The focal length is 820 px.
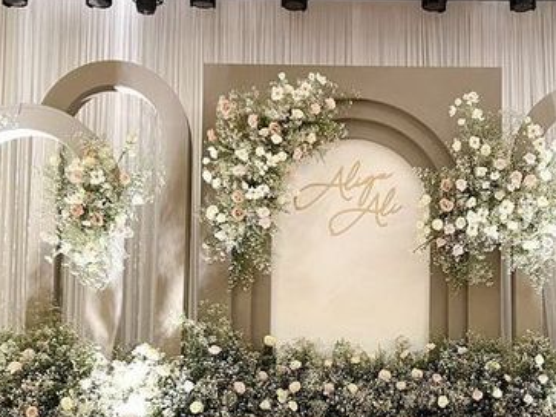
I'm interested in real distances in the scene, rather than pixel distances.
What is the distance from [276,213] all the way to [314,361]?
120 cm

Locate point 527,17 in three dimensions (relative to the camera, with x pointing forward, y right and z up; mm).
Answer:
(7917, 2418, 1840)

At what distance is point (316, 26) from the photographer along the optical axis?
795 centimetres

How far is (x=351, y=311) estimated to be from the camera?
256 inches

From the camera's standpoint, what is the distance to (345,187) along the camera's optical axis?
6.67 meters

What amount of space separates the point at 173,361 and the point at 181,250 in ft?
2.84

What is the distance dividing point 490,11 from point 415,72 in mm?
1670

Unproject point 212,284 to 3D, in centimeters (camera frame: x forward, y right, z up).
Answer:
(652, -52, -61)

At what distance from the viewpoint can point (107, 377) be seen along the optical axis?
6056mm

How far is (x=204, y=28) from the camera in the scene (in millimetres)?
8086

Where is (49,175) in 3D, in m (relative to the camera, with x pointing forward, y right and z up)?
(6.50, -1.74, 0.24)

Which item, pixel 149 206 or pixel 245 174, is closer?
pixel 245 174

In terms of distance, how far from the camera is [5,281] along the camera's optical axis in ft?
25.3

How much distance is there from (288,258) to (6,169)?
300 centimetres

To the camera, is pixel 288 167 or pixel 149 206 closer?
pixel 288 167

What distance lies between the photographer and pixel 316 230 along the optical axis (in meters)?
6.61

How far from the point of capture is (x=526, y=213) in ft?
20.1

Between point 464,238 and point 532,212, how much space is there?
547 mm

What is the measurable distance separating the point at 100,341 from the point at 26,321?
58 centimetres

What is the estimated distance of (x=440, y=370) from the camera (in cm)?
614

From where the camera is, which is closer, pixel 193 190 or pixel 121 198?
pixel 121 198
